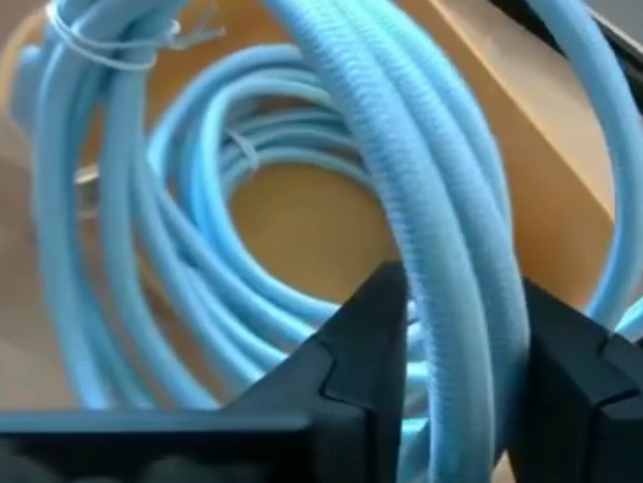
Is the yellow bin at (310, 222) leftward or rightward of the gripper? left
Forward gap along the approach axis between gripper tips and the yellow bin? 14.4 centimeters
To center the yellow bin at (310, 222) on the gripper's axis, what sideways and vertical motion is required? 5.2 centimeters to the left; 4.6 centimeters down
